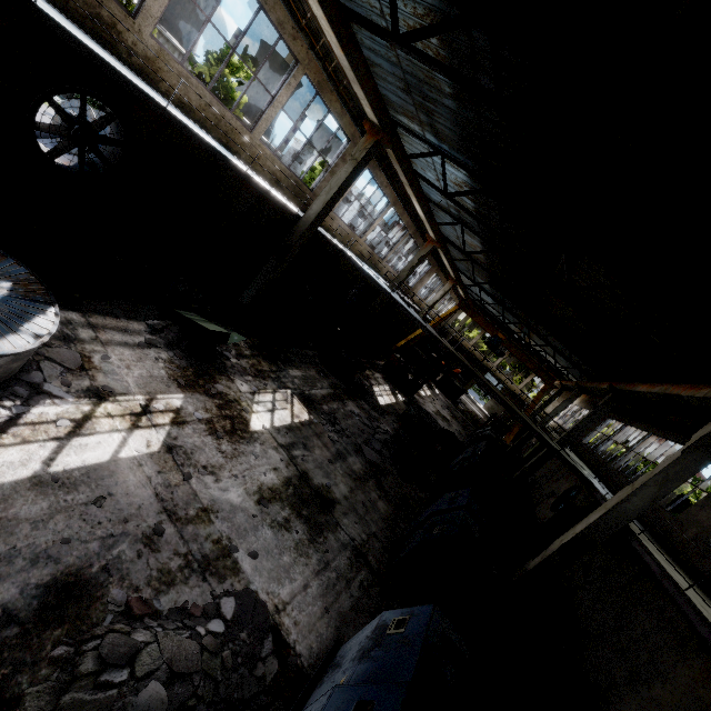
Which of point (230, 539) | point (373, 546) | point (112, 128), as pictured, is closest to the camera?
point (230, 539)

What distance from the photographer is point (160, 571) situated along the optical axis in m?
4.52

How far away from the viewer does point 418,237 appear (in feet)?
84.5

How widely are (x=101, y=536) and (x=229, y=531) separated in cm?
181

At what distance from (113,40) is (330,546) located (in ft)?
39.9

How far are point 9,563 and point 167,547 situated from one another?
5.31ft

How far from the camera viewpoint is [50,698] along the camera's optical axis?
3.12 m

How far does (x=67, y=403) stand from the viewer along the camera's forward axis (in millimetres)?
5402

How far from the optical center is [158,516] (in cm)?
506

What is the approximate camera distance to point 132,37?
834 cm

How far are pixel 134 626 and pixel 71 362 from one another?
433 centimetres

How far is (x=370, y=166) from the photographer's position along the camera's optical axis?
17.0 metres

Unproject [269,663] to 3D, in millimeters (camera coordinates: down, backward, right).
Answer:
(3973, -4582, -1110)

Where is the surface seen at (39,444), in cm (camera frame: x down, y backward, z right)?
(118, -468, -416)

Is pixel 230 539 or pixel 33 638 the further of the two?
pixel 230 539

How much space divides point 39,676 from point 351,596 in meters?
4.48

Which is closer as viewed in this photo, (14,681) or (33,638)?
(14,681)

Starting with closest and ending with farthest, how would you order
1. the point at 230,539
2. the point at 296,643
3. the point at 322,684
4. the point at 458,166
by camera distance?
1. the point at 322,684
2. the point at 296,643
3. the point at 230,539
4. the point at 458,166

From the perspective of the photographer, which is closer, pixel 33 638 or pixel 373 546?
pixel 33 638

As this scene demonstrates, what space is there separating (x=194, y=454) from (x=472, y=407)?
122 ft

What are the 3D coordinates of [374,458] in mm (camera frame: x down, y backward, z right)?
(3342, -11562, 632)

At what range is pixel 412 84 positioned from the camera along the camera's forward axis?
11602mm

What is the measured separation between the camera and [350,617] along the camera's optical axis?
6.04 metres
